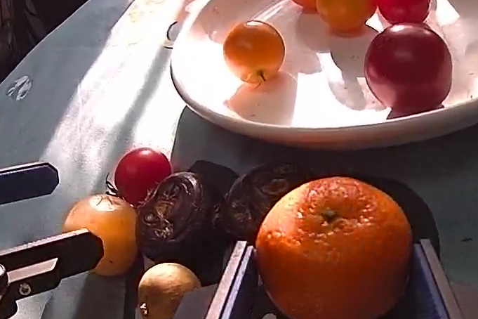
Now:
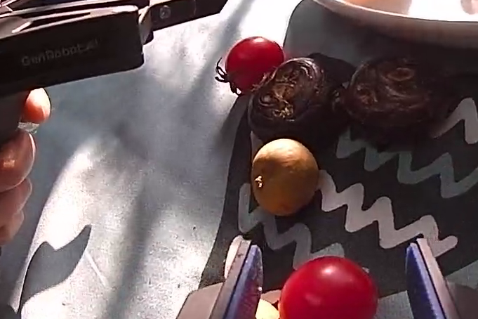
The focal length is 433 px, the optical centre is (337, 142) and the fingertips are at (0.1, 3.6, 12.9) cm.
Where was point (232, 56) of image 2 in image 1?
[120, 170]
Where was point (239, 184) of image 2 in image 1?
[134, 306]
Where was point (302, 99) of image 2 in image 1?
[182, 218]
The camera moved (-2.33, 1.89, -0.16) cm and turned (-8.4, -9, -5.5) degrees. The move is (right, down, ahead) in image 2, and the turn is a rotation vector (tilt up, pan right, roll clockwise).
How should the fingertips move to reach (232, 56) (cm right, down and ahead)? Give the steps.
Same point in image 1: (120, 170)
Lens distortion: too large to triangulate
Depth ≈ 21.5 cm
Right of the camera ≈ -5.4 cm
Down from the camera ≈ -4.4 cm
Offset = (right, down, depth) - fingertips = (-5.4, -4.4, 21.5) - (0.1, 3.6, 12.9) = (-5.5, -8.0, 8.6) cm
Would closing now pinch that exact spot? no
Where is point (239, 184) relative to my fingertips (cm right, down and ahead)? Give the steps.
Same point in image 1: (134, 306)
Lens distortion: too large to triangulate
Depth ≈ 18.7 cm
Right of the camera = (x - centre x) * depth / focal length = (239 - 337) * 18.7 / 433 = -4.2 cm
Down from the camera = (y - centre y) * depth / focal length = (184 - 142) * 18.7 / 433 = 1.8 cm
Offset = (right, down, depth) - fingertips = (-4.2, 1.8, 18.7) - (0.1, 3.6, 12.9) = (-4.3, -1.8, 5.8) cm
Would closing now pinch that exact spot? no
